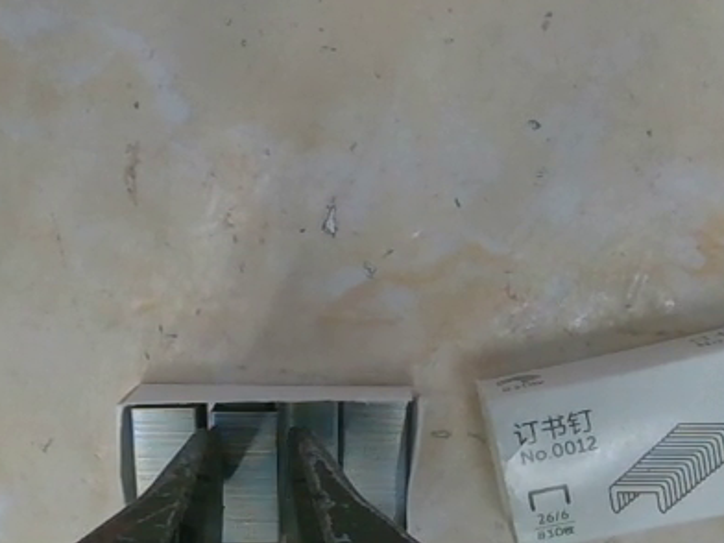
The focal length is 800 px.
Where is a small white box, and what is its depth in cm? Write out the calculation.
Pixel: (663, 434)
Edges: (640, 348), (675, 522)
Span in pixels = sqrt((675 - 640)**2 + (522 - 348)**2) = 177 px
Real span ~ 3.1 cm
Depth = focal length * real span / span in pixels = 800 * 3.1 / 177 = 14.0 cm
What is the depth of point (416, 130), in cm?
14.6
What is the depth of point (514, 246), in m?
0.148
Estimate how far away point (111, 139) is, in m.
0.152
